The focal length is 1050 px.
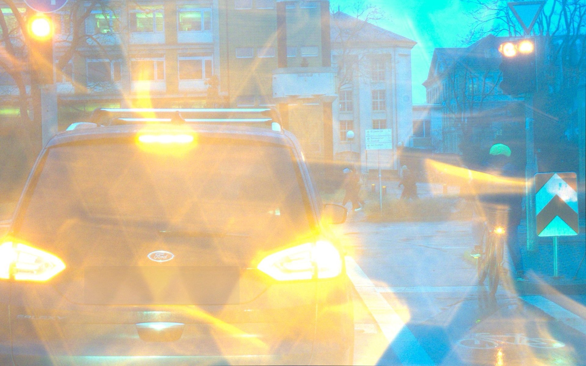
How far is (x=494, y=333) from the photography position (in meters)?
12.4

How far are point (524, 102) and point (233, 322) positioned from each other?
27.8 ft

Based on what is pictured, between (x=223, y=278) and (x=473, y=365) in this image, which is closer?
(x=223, y=278)

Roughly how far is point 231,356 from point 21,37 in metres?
8.79

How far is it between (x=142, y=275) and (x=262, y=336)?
23.8 inches

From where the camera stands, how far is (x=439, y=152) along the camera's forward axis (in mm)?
12628

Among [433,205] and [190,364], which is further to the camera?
[433,205]

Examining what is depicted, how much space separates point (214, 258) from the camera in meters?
4.75

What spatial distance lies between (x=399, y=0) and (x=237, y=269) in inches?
452

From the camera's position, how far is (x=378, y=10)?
618 inches

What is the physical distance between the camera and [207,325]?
4.70m

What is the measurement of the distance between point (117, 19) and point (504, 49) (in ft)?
15.4

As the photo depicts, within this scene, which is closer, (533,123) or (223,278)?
(223,278)

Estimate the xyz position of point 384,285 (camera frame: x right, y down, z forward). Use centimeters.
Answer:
(113, 127, 1264)

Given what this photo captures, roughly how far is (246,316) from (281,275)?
0.24 m

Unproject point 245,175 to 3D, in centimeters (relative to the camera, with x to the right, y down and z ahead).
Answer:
(-21, -2, 475)

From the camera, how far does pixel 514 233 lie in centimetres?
1174

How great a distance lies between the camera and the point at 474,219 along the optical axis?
12.6m

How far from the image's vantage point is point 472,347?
12440 millimetres

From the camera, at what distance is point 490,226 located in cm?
1247

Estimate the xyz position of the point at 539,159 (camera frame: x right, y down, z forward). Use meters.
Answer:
(2.94, -0.23, 12.38)
